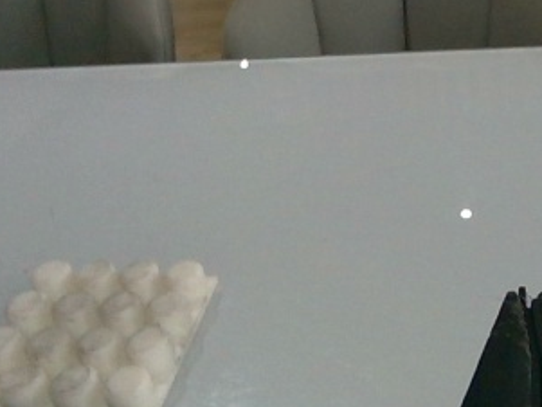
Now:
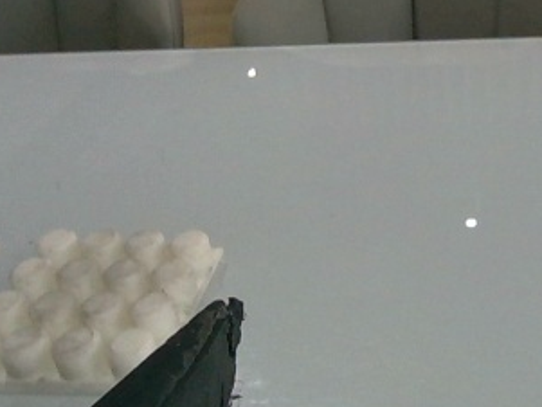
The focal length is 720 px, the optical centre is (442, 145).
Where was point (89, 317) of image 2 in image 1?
[85, 354]
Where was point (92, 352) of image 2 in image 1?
[89, 390]
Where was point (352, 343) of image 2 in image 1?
[346, 374]
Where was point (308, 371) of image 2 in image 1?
[303, 405]
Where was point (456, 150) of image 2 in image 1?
[448, 168]
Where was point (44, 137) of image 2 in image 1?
[36, 157]
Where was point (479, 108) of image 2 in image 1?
[471, 124]
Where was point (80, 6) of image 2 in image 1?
[70, 15]
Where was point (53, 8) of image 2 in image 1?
[42, 17]
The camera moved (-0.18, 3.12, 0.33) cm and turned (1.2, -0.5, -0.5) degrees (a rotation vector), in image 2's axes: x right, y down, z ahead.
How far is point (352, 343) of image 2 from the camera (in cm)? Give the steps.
In image 1: (346, 374)
Lens distortion: small
Without the rotation = (346, 374) rotated by (-1.2, 0.5, 0.5) degrees = (350, 390)
Parallax in y = 390 − 343 = 47 px
Pixels from centre = 390 − 145 = 245 px
Depth = (focal length × move down − pixels from centre × move ahead) ÷ parallax = (720 × 3.12 − 245 × 0.33) ÷ 47 = (2246.4 − 80.85) ÷ 47 = 2165.55 ÷ 47 = 46.1 cm
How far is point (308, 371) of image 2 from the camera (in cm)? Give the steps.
In image 1: (303, 405)
Lens distortion: small
Without the rotation = (303, 405) rotated by (-1.2, 0.5, 0.5) degrees = (306, 421)
Parallax in y = 421 − 371 = 50 px
Pixels from centre = 421 − 145 = 276 px
Depth = (focal length × move down − pixels from centre × move ahead) ÷ parallax = (720 × 3.12 − 276 × 0.33) ÷ 50 = (2246.4 − 91.08) ÷ 50 = 2155.32 ÷ 50 = 43.1 cm
